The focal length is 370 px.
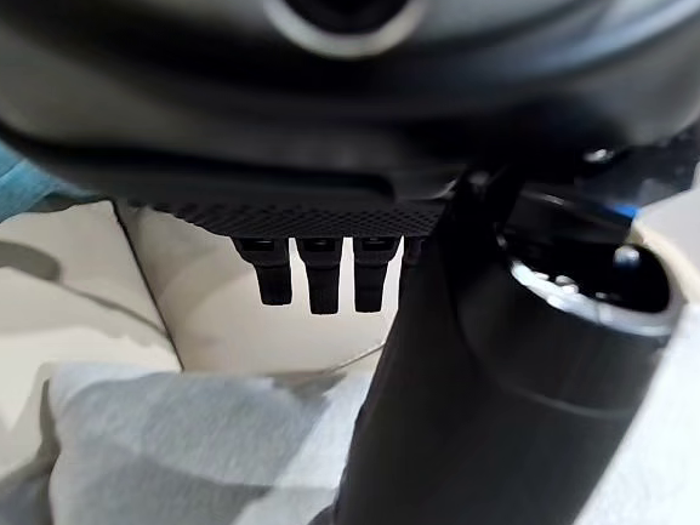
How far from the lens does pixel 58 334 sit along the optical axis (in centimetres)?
21.0

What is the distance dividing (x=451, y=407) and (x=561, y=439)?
19mm

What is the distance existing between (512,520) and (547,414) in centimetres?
2.8

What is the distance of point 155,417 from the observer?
176mm

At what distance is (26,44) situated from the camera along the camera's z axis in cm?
4.8

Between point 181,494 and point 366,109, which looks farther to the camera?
point 181,494

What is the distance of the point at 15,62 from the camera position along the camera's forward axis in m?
0.050

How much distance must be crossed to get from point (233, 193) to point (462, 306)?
4.5 centimetres

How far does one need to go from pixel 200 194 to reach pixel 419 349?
0.051m

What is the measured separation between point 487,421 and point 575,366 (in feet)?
0.060

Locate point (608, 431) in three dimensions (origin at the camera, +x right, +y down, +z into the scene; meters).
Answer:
(0.046, 0.030, 0.064)

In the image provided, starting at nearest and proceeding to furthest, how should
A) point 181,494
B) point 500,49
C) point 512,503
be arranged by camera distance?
1. point 500,49
2. point 512,503
3. point 181,494

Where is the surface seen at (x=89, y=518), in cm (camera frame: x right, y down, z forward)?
(-11.0, 10.8, 15.3)

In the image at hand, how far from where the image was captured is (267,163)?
61 mm

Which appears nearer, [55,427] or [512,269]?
[512,269]

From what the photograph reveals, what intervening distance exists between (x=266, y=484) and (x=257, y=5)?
0.168 m

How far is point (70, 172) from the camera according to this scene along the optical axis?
0.203ft

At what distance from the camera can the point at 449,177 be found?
2.47 inches

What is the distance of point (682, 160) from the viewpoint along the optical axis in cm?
6.3

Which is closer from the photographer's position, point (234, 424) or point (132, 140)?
point (132, 140)

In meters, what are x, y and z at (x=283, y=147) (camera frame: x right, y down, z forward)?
(-0.010, -0.018, 0.058)

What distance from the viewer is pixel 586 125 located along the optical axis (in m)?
0.054

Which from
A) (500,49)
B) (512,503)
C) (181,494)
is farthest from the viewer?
(181,494)
